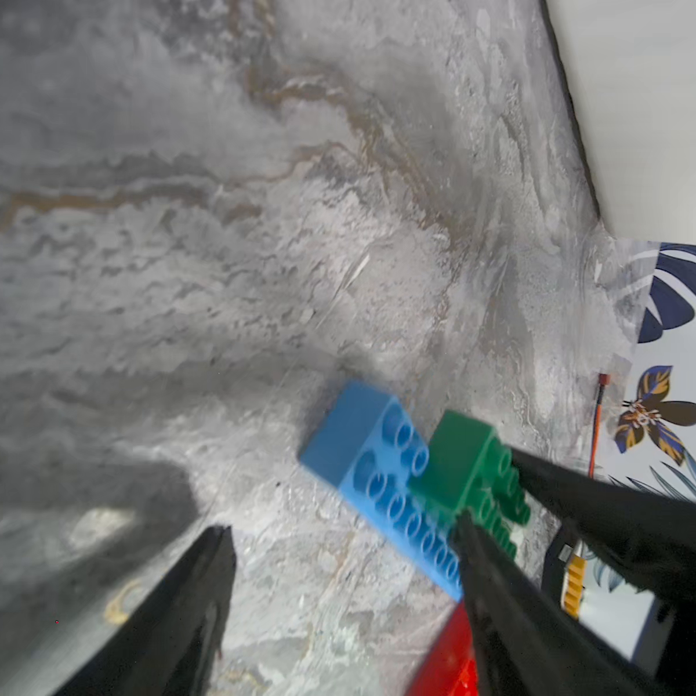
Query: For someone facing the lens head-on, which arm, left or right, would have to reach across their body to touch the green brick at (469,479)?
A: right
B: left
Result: A: right
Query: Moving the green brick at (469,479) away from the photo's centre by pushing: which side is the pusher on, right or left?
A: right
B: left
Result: B: left
